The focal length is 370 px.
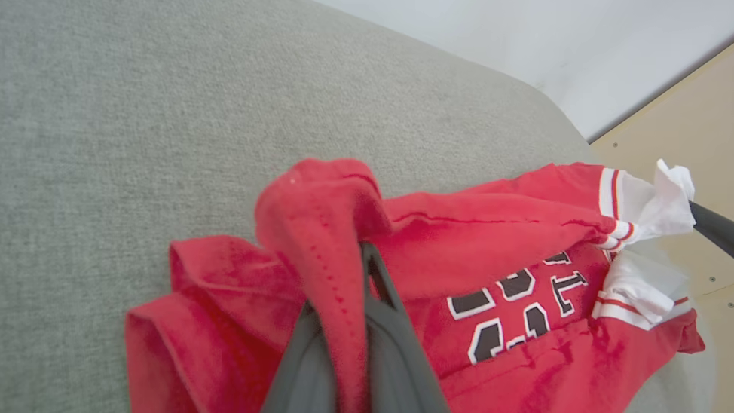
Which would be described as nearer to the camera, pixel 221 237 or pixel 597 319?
pixel 221 237

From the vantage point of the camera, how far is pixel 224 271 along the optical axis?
4.92 inches

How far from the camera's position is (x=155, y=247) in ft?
0.405

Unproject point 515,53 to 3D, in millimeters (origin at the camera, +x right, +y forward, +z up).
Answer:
(322, 821, 331)

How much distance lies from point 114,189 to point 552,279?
0.792 feet

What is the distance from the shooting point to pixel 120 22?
0.173 metres

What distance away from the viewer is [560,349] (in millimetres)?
216

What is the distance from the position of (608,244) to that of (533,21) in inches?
24.96

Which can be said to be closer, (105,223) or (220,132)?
(105,223)

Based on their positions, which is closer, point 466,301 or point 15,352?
point 15,352

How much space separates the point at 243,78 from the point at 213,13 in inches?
2.39

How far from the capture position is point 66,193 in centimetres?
11.7

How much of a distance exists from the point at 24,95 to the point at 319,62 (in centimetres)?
16.8

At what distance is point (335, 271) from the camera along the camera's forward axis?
0.076 meters

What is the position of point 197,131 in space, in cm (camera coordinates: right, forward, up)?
(-7.5, 16.0, 3.3)

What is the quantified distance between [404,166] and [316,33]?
0.431 feet

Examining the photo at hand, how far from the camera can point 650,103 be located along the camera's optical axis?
1.265 metres

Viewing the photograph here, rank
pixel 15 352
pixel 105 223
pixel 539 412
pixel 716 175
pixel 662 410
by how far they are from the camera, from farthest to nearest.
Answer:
pixel 716 175 → pixel 662 410 → pixel 539 412 → pixel 105 223 → pixel 15 352

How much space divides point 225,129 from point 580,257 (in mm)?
254

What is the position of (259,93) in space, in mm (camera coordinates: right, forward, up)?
(-58, 197, 61)

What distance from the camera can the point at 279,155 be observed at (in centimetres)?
17.9

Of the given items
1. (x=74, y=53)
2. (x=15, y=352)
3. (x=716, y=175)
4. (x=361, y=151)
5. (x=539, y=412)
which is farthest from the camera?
(x=716, y=175)

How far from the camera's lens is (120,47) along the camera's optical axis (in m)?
0.164
